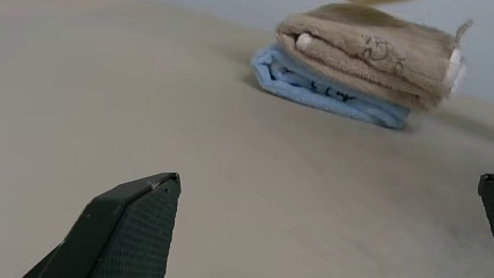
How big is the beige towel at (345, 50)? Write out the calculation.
True span ≈ 15.1 cm
Opposite edges: (279, 39), (464, 70)
Apparent span = √((464 - 279)² + (70 - 39)²) = 188 px
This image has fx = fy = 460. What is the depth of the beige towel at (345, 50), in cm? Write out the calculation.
Depth = focal length · true span / apparent span = 460 · 15.1 / 188 = 36.9 cm
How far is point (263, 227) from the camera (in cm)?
21.1
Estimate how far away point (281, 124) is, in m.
0.344
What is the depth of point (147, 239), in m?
0.083
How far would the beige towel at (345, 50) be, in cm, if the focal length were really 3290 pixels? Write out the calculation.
Depth = focal length · true span / apparent span = 3290 · 15.1 / 188 = 264.2 cm
